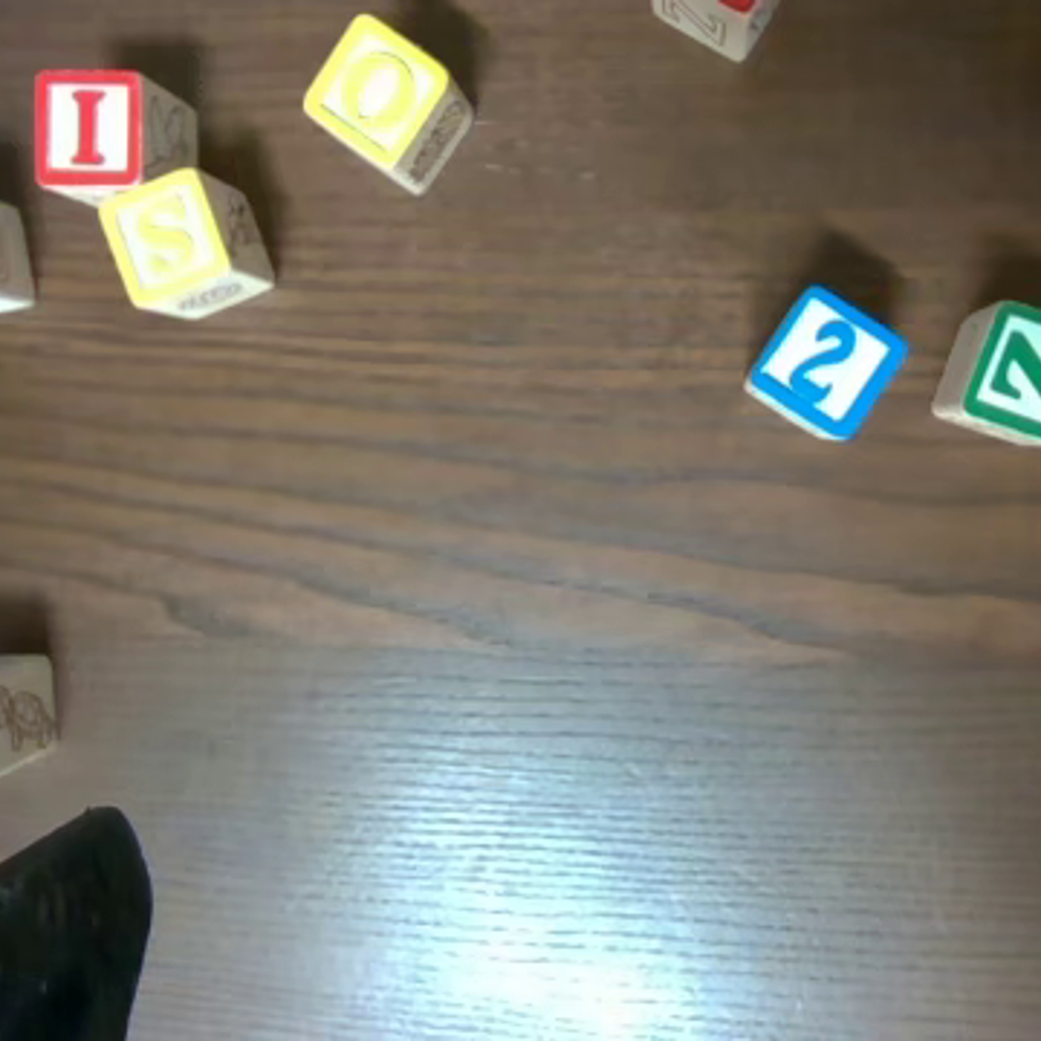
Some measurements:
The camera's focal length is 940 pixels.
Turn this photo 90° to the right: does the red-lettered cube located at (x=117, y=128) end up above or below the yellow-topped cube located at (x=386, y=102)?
Above.
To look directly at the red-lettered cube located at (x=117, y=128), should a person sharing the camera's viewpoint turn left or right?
Left.
